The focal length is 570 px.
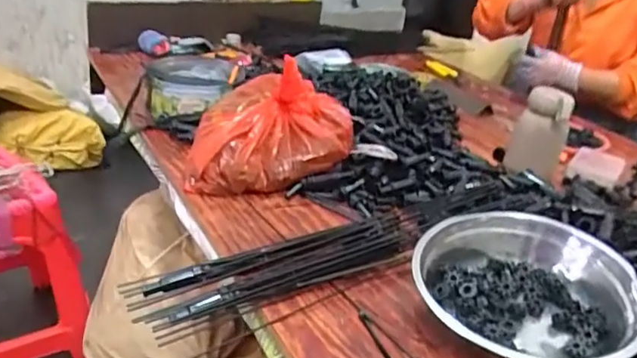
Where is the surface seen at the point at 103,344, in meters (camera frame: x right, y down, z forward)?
(-0.417, 0.320, 1.069)

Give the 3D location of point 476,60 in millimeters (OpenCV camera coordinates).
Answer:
(558, -418, 2127)

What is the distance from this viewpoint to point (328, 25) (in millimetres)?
1731

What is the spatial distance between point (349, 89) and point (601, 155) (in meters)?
0.497

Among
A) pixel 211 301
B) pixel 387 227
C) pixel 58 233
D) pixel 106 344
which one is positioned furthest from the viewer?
pixel 58 233

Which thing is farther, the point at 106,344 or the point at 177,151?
the point at 106,344

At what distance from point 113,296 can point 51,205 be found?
11.11 inches

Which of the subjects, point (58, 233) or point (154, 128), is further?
point (58, 233)

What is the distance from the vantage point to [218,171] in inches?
32.49

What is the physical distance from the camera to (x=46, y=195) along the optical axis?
4.198ft

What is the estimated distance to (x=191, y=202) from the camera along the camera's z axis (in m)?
0.795

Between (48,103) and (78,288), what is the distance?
4.068ft

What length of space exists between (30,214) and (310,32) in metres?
0.937

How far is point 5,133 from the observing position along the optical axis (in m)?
2.268

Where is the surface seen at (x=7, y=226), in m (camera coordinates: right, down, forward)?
(-0.665, 0.100, 1.177)

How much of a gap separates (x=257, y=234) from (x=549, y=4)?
1075 mm

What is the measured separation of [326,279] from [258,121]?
0.308m

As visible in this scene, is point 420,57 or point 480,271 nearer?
point 480,271

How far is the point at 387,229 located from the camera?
29.11 inches

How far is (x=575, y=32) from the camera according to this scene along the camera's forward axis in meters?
1.513

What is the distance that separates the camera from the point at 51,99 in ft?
7.639

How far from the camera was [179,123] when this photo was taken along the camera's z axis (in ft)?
3.246

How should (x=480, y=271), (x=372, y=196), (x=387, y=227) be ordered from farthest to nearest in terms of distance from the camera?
(x=372, y=196) > (x=387, y=227) > (x=480, y=271)
